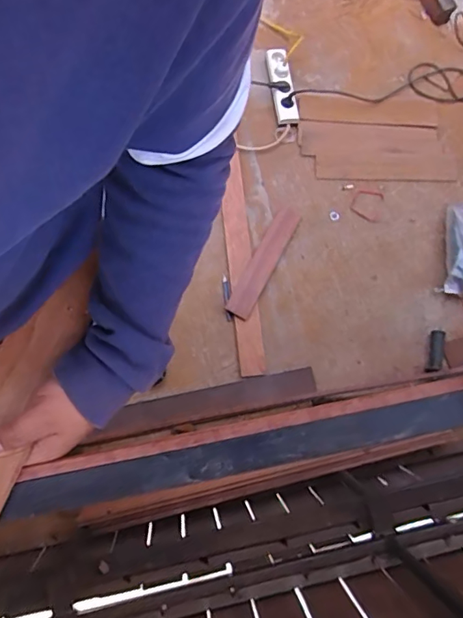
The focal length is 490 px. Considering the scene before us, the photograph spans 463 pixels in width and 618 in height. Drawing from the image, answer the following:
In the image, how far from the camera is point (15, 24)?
0.564ft

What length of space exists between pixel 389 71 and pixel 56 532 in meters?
1.495

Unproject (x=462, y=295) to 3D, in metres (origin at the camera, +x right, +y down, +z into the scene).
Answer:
(0.579, -0.036, 1.271)

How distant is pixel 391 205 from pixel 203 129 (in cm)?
110.1

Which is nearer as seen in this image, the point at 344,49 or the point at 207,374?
the point at 207,374

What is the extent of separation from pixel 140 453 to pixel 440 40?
1.484 metres

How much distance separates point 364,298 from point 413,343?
0.166 m

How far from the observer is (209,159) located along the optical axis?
38.2cm

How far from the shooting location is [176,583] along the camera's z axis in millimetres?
912

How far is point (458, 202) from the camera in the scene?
134.3 cm

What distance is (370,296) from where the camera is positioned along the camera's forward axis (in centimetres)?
131.2

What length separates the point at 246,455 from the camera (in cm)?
42.7

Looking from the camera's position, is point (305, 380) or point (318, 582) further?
point (305, 380)

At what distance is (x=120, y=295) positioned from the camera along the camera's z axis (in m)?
0.405

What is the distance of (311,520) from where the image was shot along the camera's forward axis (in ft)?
3.281

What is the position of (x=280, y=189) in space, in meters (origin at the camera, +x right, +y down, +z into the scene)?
(0.133, -0.327, 1.334)

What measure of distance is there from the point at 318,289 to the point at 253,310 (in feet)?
0.620

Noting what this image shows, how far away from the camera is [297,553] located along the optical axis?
36.80 inches

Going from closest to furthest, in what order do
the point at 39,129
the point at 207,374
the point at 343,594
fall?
the point at 39,129
the point at 343,594
the point at 207,374

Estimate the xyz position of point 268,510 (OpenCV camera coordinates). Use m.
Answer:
(0.082, 0.455, 1.155)

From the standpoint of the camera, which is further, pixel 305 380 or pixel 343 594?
pixel 305 380

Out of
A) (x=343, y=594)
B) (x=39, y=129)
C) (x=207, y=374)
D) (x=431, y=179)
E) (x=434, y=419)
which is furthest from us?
(x=431, y=179)

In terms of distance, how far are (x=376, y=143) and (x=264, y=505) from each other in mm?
996
